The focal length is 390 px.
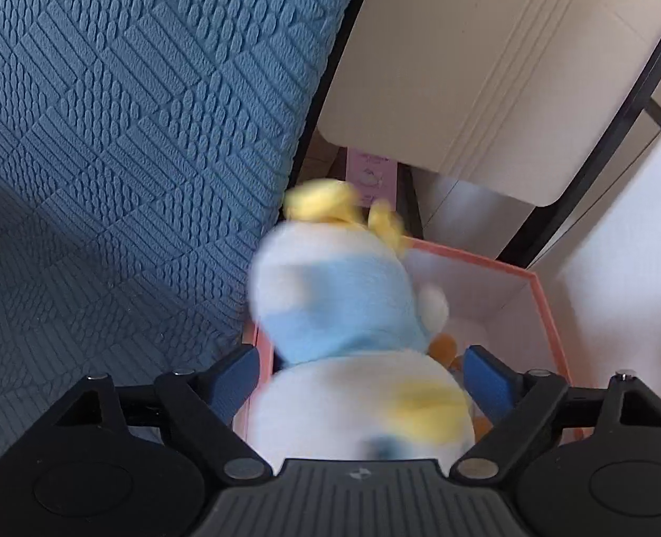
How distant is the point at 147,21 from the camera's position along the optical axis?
0.170m

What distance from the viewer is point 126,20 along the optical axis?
16.8 cm

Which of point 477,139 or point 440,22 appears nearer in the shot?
point 440,22

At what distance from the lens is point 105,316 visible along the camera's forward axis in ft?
1.155

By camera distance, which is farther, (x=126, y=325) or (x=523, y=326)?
(x=523, y=326)

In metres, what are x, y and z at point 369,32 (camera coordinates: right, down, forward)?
(0.024, -0.166, 0.242)

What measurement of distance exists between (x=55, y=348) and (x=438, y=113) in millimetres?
412

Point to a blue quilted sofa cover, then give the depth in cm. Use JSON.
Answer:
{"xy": [97, 112], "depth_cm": 21.0}

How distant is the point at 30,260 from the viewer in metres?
0.313

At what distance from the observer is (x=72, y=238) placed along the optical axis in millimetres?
297

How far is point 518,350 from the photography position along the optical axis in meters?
0.423

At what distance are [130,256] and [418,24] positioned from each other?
292mm

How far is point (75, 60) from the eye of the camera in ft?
0.598

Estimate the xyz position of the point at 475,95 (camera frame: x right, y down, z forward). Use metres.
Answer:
(0.116, -0.140, 0.284)

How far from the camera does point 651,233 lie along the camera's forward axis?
0.374 metres

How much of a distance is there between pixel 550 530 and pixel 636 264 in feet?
1.635

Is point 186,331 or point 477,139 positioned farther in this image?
point 186,331

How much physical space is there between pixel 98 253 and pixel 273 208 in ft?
0.583

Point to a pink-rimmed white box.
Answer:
(543,309)
